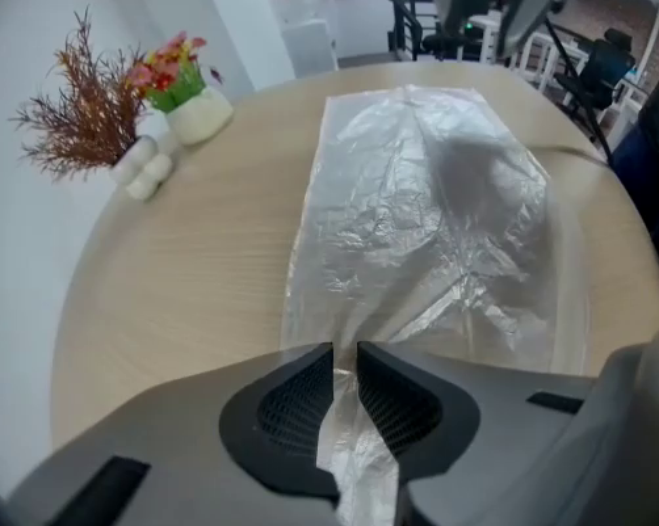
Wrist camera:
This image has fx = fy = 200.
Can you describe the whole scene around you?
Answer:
A rounded, light wood table fills most of the view, with a crinkled see-through plastic bag spread across it and its near end between my gripper's dark jaws. On the left are a white vase of reddish-brown sprigs and a pale pot of pink and red flowers. Behind the table, the room has pale walls, black office chairs and white furniture.
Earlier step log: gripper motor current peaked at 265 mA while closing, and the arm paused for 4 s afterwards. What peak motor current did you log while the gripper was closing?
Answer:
The gripper motor current peaked at 265 mA.
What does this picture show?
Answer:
My gripper's jaws are at one end of a clear plastic bag lying on a light wooden table, with two decorative plants near the table's edge.
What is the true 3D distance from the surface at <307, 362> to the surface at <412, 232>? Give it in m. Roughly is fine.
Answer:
The surface at <412, 232> lies at a distance from the surface at <307, 362> of about 0.10 metres.
